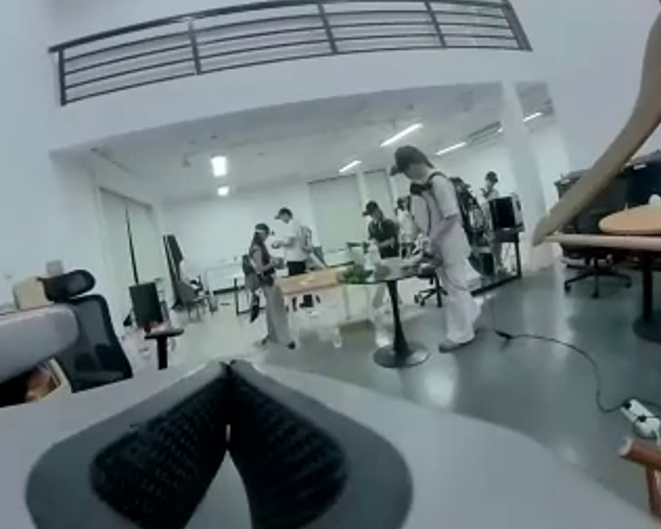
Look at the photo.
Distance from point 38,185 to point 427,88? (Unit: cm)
Somewhere around 457.0 centimeters.
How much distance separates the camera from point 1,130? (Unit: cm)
146.5 centimeters or so.
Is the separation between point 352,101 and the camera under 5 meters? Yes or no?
yes
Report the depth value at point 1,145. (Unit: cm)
148.2 centimeters from the camera.
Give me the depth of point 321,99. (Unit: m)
The depth is 3.261 meters.
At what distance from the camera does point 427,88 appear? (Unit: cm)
Point 427,88 sits about 369.3 centimeters away.
